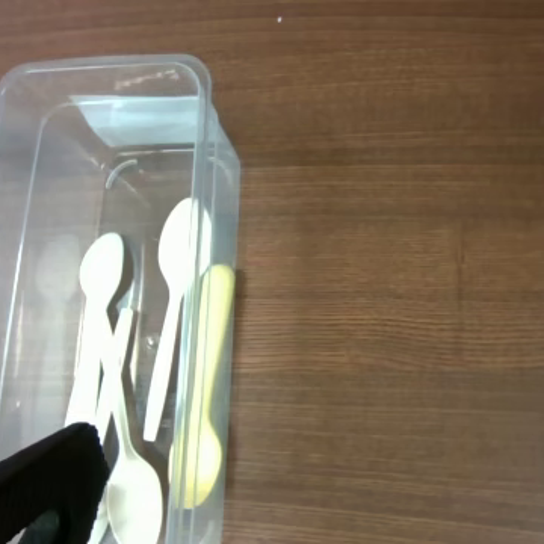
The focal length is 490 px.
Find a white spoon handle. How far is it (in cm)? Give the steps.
Position in the image: (171, 322)
Edges: (148, 440), (177, 292)
Span in pixels = √((177 − 148)² + (440 − 292)²) = 151 px
Physical span ≈ 10.3 cm
Depth = focal length × physical span ÷ span in pixels = 490 × 10.3 ÷ 151 = 33.4 cm
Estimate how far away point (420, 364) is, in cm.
33.0
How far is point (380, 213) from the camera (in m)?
0.355
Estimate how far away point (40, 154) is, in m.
0.323
